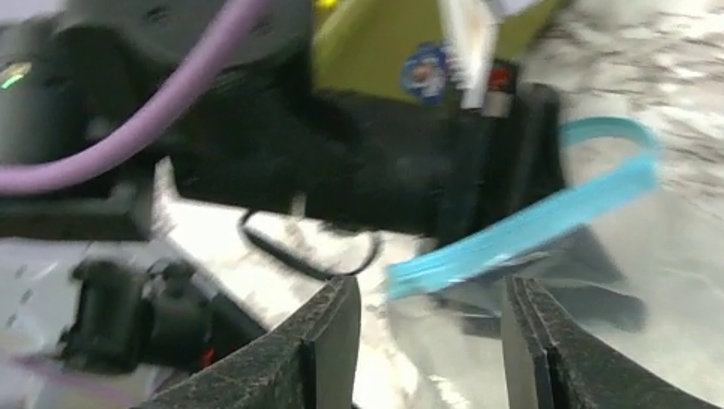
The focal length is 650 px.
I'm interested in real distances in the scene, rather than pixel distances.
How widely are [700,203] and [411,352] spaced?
0.726 feet

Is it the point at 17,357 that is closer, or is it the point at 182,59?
the point at 182,59

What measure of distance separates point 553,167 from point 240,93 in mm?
114

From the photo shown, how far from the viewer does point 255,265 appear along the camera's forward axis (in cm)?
61.6

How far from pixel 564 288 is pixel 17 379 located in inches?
27.49

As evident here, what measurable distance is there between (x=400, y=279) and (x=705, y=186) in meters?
0.21

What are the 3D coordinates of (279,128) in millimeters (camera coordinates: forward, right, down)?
(219, -26, -25)

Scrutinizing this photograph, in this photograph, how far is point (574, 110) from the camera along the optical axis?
0.42 metres

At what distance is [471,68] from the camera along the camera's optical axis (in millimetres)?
241

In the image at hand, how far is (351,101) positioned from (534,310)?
0.16 metres

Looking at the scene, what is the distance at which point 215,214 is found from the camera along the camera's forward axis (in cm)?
68.7

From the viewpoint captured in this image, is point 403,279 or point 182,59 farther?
point 403,279

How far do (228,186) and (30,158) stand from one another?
6.4 centimetres

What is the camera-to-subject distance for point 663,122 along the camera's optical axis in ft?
1.22

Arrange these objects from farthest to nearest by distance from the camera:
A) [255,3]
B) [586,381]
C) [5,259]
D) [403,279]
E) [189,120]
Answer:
[5,259] > [403,279] > [189,120] > [255,3] > [586,381]

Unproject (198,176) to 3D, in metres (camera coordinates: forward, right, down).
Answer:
(0.253, -0.059, -0.011)

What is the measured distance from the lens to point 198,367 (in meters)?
0.61

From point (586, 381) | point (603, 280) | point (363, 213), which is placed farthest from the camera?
point (603, 280)

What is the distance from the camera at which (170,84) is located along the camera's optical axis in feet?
0.59

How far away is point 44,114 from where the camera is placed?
0.793 ft

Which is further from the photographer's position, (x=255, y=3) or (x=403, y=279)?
(x=403, y=279)

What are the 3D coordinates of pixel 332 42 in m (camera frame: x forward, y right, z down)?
(0.343, -0.014, -0.084)

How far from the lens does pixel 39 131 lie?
240 millimetres
